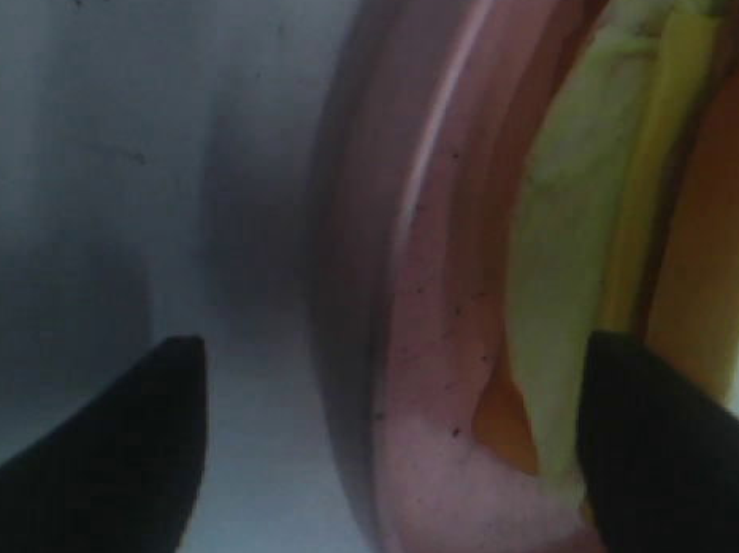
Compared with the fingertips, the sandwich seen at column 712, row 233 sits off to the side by 6.0 cm right.
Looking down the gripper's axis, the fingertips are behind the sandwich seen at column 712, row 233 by 3.3 cm.
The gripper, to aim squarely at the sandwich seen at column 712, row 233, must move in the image up.
